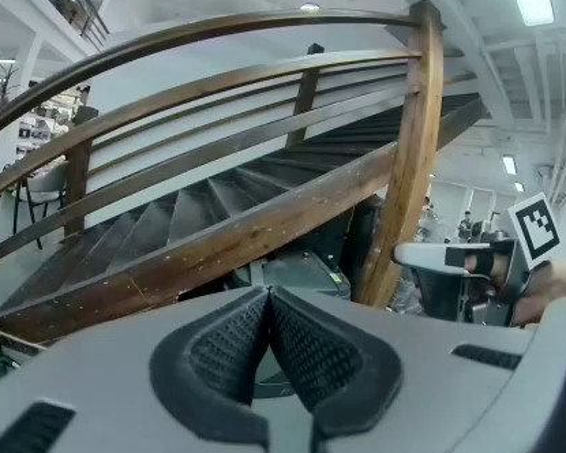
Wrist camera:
### please estimate depth for the surface at (352, 298)
Measure in inches. A rough figure will do. Digits only.
49

### Quick one: depth of the surface at (160, 45)? Measure in inches. A rough figure will do. Digits only.
15

### Which sits closer to the camera, the surface at (322, 130) or the surface at (269, 193), in this frame?
surface at (269, 193)

### What is the distance between the camera and the surface at (330, 243)? Measure in inches. A rough figure will do. Digits only.
66

### For this image, determine the depth of the surface at (267, 269). Measure in inches. A rough figure will do. Digits only.
36

### Find the depth of the surface at (430, 57). Measure in inches. A rough figure will do. Digits only.
30

### How far would I have to move to get from the surface at (269, 193) to the surface at (267, 269) in a straight line? Measure in inches. A rough figure will do. Digits only.
17

